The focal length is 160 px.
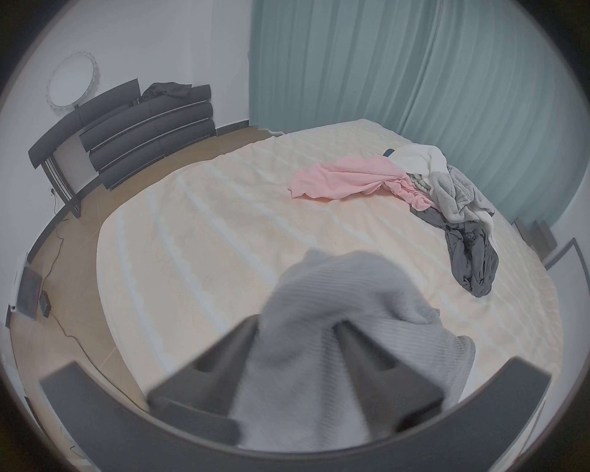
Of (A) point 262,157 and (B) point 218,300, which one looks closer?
(B) point 218,300

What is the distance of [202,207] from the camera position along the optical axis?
0.835ft

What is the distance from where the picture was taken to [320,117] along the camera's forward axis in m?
1.251

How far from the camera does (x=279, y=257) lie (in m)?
0.214

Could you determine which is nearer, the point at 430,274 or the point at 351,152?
the point at 430,274

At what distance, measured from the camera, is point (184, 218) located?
234 mm

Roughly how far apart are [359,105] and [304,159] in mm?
1147

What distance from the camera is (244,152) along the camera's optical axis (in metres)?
0.400

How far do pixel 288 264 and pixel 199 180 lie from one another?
269mm

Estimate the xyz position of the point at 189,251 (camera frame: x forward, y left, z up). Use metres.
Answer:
(0.200, 0.146, -0.023)

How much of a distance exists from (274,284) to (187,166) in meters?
0.367

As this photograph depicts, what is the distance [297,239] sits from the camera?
0.775ft

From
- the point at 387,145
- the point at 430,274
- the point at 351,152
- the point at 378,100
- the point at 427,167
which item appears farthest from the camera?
the point at 378,100

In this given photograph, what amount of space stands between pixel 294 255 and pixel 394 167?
290mm

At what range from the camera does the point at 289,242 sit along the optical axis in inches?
9.09

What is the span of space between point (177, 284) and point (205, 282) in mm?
40

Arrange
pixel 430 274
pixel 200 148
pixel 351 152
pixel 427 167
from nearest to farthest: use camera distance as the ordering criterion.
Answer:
pixel 430 274 < pixel 427 167 < pixel 351 152 < pixel 200 148

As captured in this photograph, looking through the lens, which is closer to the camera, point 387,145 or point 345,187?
point 345,187

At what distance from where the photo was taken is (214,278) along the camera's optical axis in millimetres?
184

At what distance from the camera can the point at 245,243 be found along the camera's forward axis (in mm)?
221

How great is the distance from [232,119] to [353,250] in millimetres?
2019

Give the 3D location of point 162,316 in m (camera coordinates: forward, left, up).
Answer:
(0.143, 0.155, -0.096)

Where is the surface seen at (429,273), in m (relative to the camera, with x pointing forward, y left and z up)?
(0.225, -0.241, -0.066)
